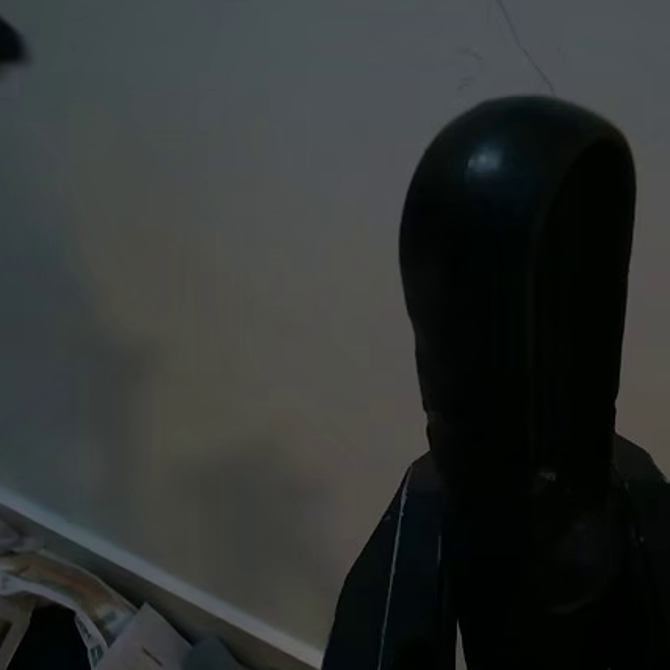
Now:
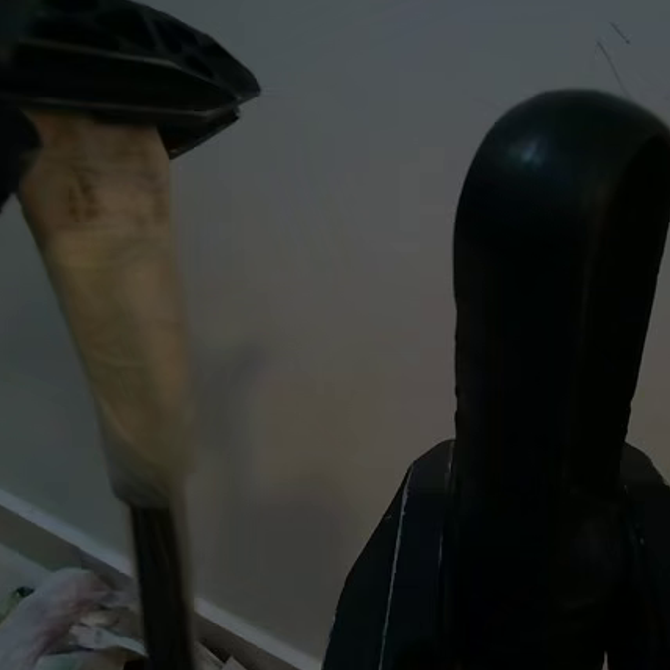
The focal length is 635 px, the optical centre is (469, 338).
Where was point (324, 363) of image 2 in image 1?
[230, 309]
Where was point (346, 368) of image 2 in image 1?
[252, 314]
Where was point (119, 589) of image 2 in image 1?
[28, 535]
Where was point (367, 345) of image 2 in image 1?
[272, 291]
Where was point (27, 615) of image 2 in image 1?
out of view
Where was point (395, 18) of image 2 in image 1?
out of view
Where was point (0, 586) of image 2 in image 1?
out of view
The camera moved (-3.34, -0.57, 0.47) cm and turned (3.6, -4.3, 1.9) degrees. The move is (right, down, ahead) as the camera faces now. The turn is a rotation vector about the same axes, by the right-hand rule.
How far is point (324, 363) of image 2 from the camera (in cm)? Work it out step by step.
In image 1: (230, 309)
Lens distortion: small
Without the rotation = (230, 309) rotated by (-3.6, 4.3, -1.9) degrees = (283, 356)
Disparity in x = 283 - 324 = -41 px
Pixels from centre = 283 - 469 = -186 px
Depth = (focal length * move right - pixels from centre * move ahead) / disparity = (635 * (-3.34) - (-186) * 0.47) / (-41) = (-2120.9 - (-87.42)) / (-41) = -2033.48 / (-41) = 49.6 cm
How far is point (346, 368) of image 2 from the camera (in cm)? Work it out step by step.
In image 1: (252, 314)
Lens distortion: small
Without the rotation = (252, 314) rotated by (-3.6, 4.3, -1.9) degrees = (304, 360)
Disparity in x = 304 - 346 = -42 px
Pixels from centre = 304 - 469 = -165 px
Depth = (focal length * move right - pixels from centre * move ahead) / disparity = (635 * (-3.34) - (-165) * 0.47) / (-42) = (-2120.9 - (-77.55)) / (-42) = -2043.35 / (-42) = 48.7 cm
